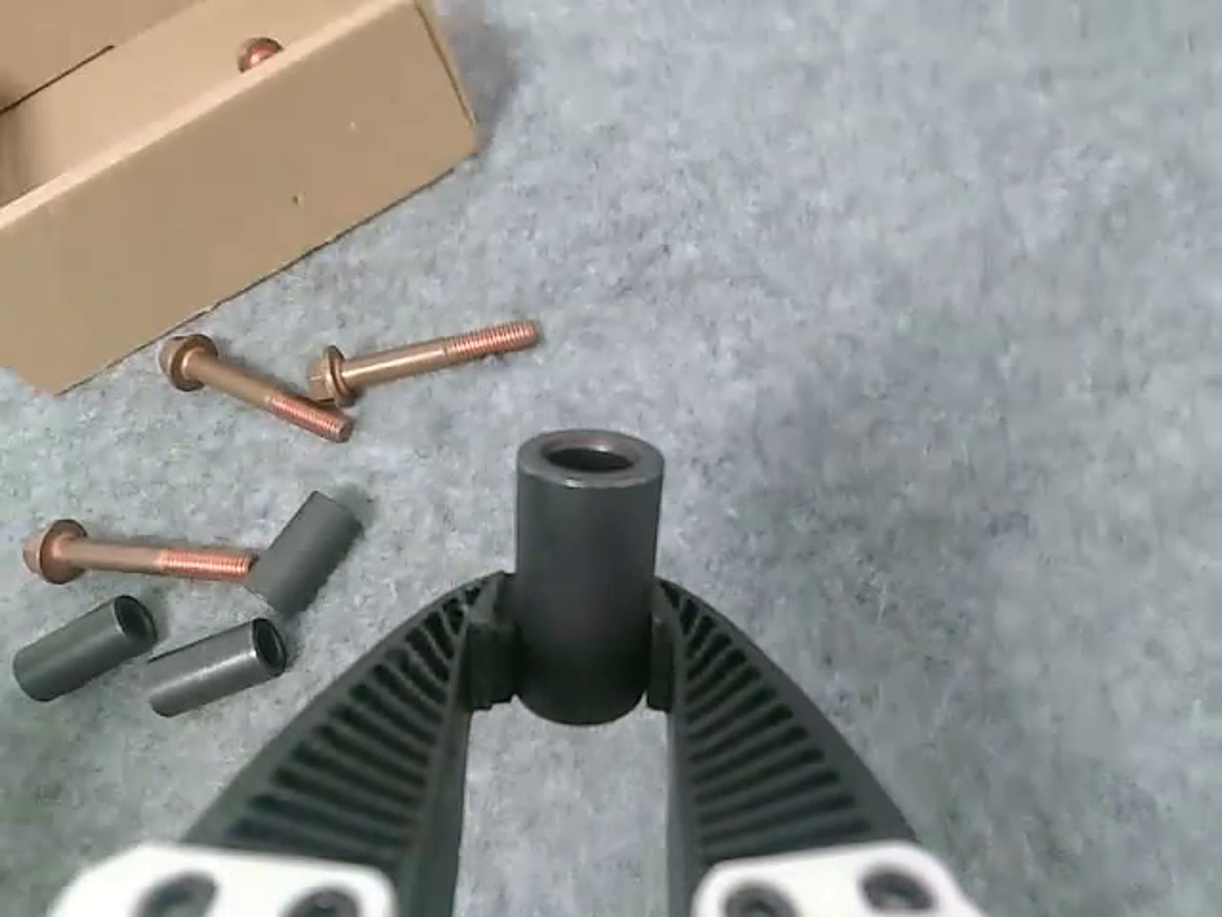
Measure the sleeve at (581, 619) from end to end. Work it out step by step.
Real size ≈ 4.3 cm
Opposite edges: (576, 725), (592, 431)
Size in the image = sqrt((592 - 576)^2 + (725 - 431)^2) = 294 px
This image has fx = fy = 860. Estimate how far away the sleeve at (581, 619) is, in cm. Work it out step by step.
Distance from the camera = focal length * real size / size in the image = 860 * 4.3 / 294 = 12.6 cm
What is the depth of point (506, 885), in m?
0.218
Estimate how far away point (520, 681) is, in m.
0.125
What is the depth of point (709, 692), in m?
0.106
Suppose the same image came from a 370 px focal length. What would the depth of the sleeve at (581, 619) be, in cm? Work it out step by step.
Distance from the camera = focal length * real size / size in the image = 370 * 4.3 / 294 = 5.4 cm
